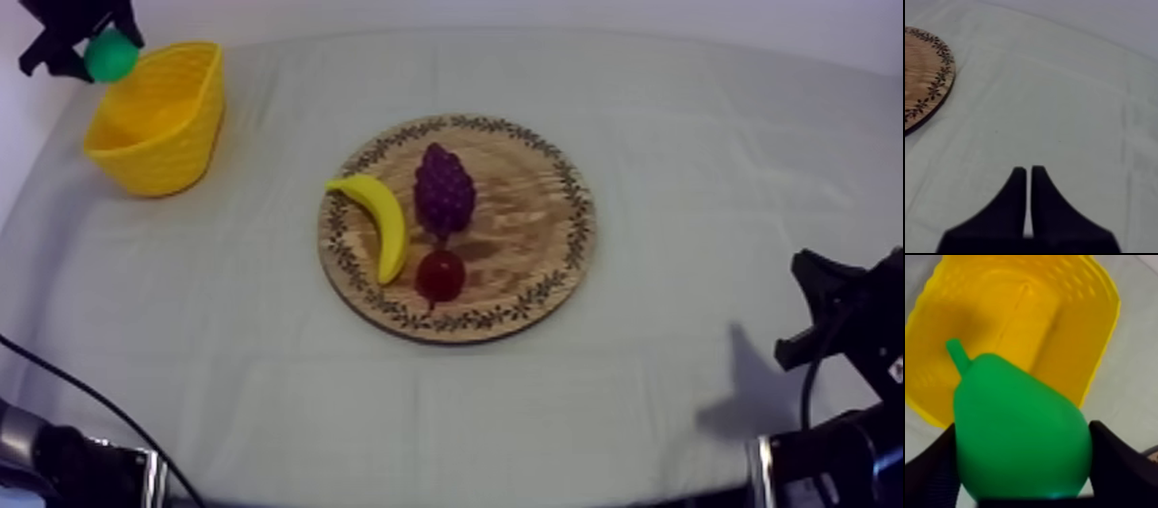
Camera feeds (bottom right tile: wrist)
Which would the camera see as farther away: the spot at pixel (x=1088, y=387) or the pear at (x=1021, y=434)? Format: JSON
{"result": "spot at pixel (x=1088, y=387)"}

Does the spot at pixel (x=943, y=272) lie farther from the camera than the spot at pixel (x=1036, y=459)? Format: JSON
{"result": true}

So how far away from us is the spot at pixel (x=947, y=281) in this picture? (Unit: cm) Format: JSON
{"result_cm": 26.6}

